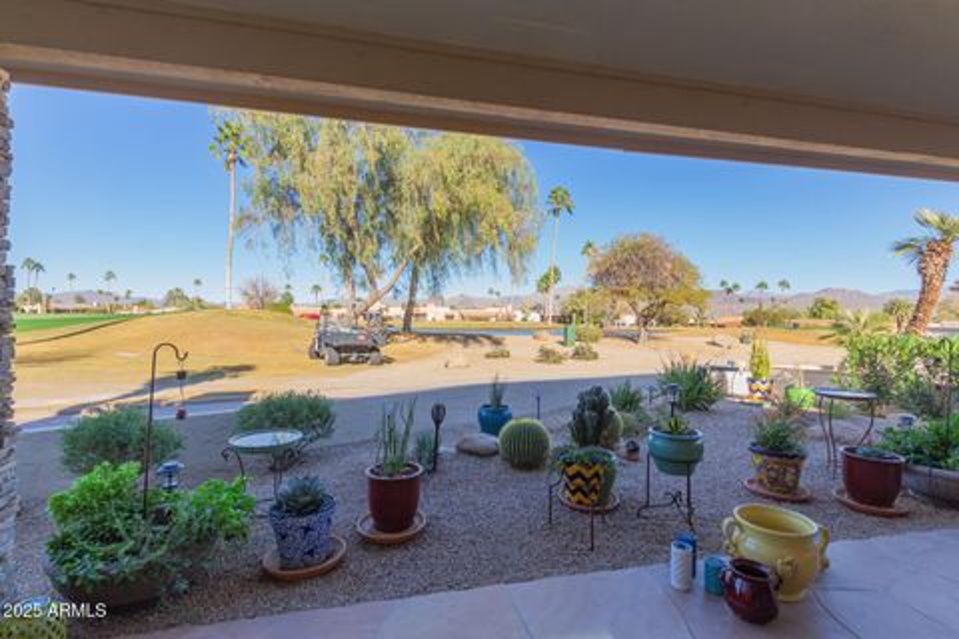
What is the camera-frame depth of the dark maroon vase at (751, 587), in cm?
168.9
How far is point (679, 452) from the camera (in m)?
2.529
